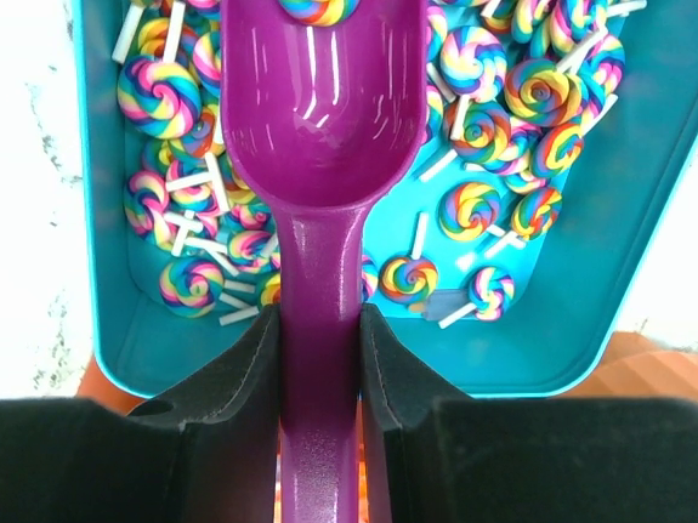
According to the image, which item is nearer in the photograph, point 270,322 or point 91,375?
point 270,322

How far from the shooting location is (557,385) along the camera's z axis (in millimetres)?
182

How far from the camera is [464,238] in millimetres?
201

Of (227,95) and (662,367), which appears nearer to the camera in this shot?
(227,95)

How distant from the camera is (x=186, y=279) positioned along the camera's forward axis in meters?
0.184

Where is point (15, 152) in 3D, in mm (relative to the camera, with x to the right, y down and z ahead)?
(-118, -39, 164)

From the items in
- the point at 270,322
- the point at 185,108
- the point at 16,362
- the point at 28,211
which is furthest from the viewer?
the point at 16,362

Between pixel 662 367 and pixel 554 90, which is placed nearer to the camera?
pixel 554 90

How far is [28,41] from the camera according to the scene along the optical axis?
150 mm

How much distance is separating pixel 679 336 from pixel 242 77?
276mm

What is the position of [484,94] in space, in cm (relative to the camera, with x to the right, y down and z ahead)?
(4.8, -6.0, 16.8)

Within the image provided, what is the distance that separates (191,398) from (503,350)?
6.07 inches

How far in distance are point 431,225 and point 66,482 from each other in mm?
179

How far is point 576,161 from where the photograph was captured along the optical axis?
7.47 inches

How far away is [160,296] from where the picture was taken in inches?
7.41

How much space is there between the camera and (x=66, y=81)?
0.158m

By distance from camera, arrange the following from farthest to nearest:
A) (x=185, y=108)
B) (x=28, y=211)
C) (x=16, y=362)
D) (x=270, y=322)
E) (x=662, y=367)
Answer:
(x=662, y=367)
(x=16, y=362)
(x=28, y=211)
(x=185, y=108)
(x=270, y=322)

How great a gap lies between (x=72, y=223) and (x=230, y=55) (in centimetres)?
9.3

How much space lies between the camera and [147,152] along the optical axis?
164 millimetres

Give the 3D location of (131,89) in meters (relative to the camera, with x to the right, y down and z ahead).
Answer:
(-0.069, -0.055, 0.148)

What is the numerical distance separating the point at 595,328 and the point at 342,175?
0.109 meters

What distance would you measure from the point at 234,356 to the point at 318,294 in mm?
33

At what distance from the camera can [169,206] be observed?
0.563ft
